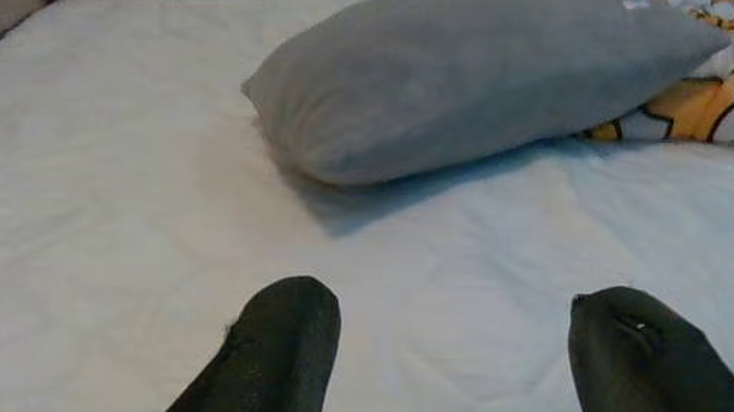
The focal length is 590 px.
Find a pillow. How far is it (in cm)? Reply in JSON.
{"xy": [462, 69], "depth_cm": 46.5}
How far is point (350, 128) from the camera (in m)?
0.437
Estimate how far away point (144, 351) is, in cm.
38.2
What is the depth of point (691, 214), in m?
0.494
